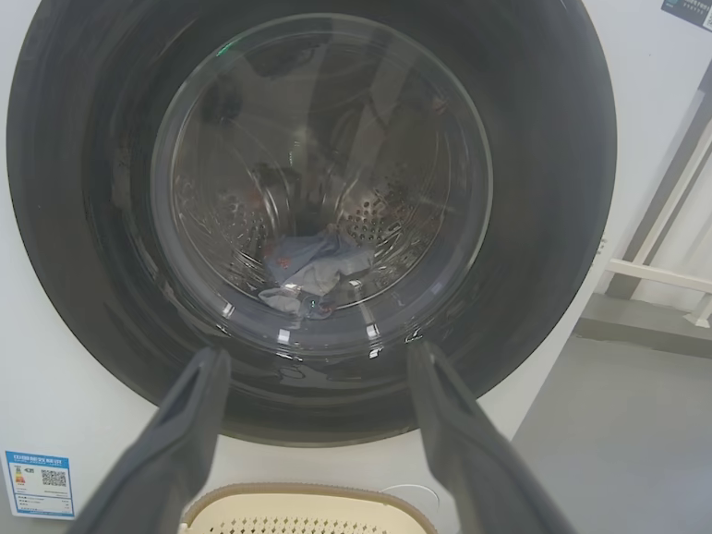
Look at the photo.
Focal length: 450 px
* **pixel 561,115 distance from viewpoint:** 13.7 in
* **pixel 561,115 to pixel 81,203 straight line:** 14.5 in
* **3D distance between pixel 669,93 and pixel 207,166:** 16.0 in
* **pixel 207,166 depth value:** 15.6 in
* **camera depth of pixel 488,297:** 16.6 in
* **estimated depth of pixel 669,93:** 15.4 in
